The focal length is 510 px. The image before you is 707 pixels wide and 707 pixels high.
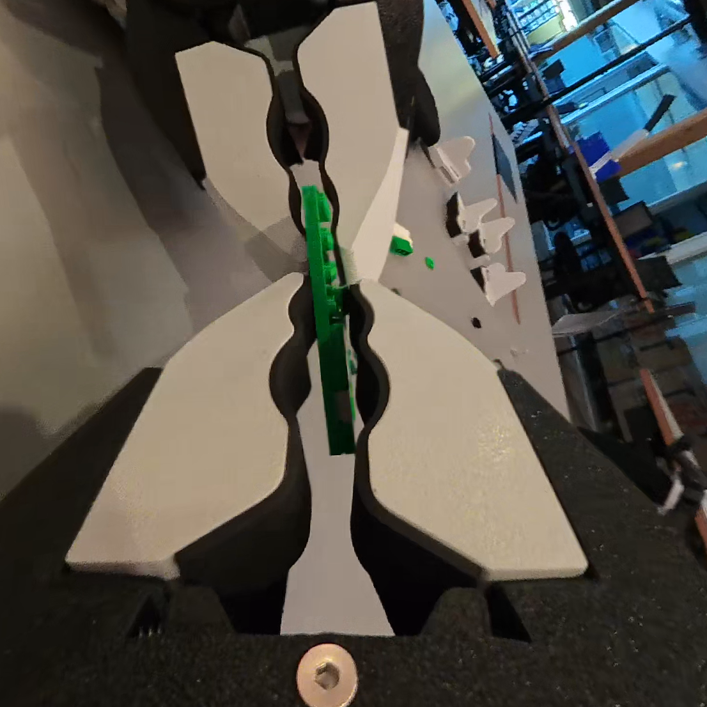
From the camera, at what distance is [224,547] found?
0.066 m

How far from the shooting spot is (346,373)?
0.124m

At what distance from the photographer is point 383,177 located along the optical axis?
146mm

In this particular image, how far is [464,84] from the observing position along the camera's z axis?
122.9cm

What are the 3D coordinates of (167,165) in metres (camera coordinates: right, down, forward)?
(-0.079, -0.080, 0.207)

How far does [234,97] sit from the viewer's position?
147 millimetres

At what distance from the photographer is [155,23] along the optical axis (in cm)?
14.9

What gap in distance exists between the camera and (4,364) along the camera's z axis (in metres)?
0.131

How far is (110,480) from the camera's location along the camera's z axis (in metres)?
0.073

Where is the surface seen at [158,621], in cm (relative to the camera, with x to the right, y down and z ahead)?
(-2.3, 3.1, 6.2)

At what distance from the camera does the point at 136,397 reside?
0.087 metres

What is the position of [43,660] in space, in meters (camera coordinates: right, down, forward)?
(-0.033, 0.032, 0.055)
